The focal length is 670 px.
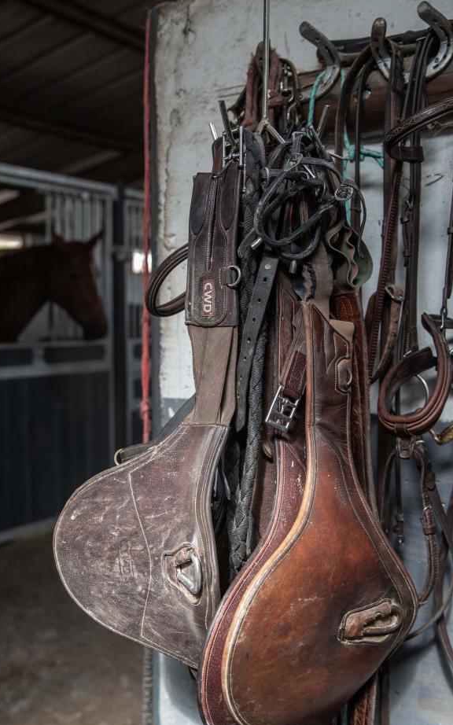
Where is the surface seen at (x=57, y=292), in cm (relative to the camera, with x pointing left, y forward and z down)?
(108, 428, -45)

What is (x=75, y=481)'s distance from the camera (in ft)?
13.9

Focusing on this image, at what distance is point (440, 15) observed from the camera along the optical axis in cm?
103

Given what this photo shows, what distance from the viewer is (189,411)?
107 cm

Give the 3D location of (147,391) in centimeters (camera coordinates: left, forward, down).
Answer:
(17, 146, 6)

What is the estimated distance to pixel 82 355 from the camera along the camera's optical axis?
14.4 ft

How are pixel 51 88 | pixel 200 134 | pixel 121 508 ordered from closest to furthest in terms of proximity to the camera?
pixel 121 508 → pixel 200 134 → pixel 51 88

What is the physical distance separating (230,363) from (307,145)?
34 cm

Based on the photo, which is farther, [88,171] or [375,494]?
[88,171]

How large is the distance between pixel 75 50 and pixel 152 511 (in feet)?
15.3

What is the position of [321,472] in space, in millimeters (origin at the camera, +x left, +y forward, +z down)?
(-127, 902, 148)

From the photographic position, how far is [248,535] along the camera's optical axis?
967mm

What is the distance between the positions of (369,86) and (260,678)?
0.93 metres

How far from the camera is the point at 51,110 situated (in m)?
5.83

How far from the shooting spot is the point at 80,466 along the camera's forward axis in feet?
14.1

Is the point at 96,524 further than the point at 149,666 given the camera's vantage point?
No

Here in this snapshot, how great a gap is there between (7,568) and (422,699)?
2.78 metres

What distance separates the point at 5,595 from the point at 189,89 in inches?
101

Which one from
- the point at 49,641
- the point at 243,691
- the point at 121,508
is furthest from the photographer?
the point at 49,641

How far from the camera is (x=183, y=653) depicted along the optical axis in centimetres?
95

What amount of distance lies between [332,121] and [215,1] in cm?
38

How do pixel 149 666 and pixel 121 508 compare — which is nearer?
pixel 121 508

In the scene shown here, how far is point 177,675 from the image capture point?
1417mm
